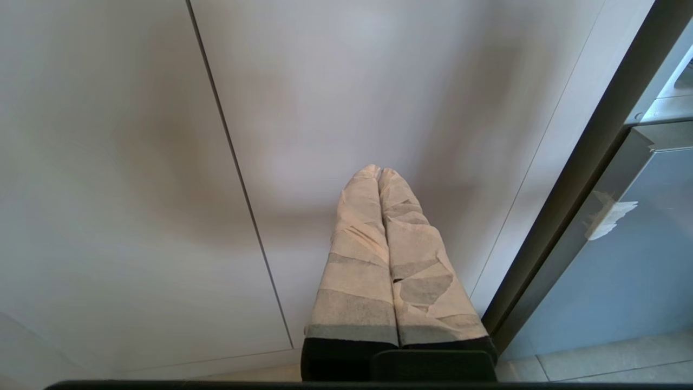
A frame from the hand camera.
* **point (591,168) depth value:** 0.573 meters
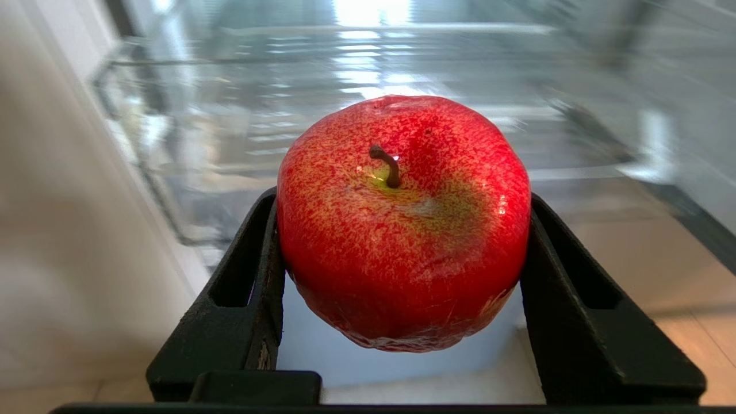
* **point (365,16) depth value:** 0.466 meters
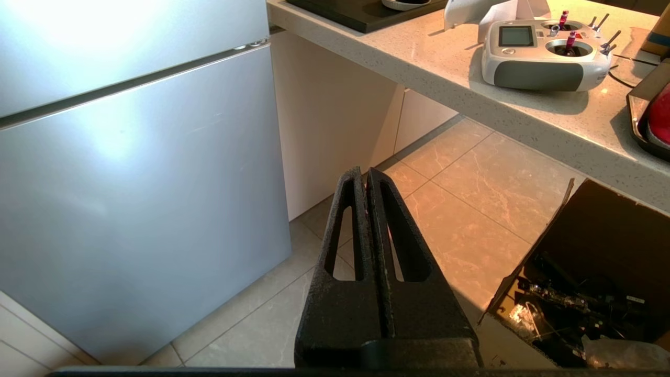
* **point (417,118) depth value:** 1.465 meters
